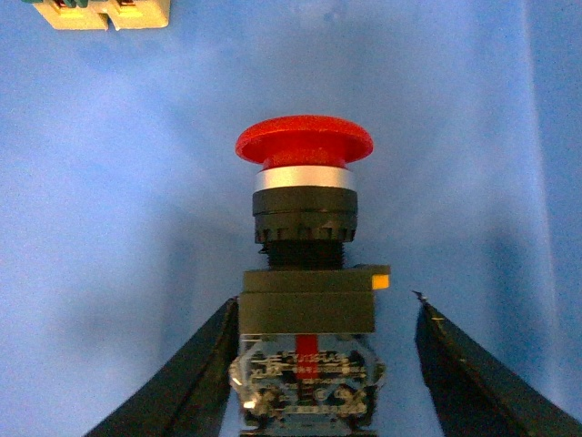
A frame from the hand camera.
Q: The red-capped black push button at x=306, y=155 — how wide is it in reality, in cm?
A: 1.2 centimetres.
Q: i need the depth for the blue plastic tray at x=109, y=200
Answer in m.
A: 0.125 metres.
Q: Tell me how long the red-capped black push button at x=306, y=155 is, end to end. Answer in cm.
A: 3.3 centimetres.
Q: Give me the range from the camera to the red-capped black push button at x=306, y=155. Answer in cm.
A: 8.9 centimetres.
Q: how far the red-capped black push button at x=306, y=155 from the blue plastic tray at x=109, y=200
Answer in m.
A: 0.076 metres.
